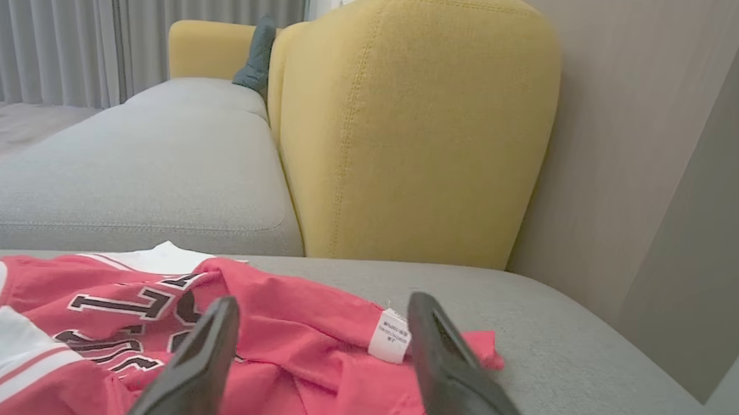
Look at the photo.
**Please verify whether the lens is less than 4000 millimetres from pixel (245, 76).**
Yes

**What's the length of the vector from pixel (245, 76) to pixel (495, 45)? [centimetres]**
About 199.0 centimetres

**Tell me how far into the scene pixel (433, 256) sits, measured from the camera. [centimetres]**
About 62.6 centimetres

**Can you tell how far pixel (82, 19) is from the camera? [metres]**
About 3.087 metres

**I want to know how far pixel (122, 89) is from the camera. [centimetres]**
About 328.3 centimetres

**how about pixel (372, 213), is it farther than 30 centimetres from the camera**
Yes

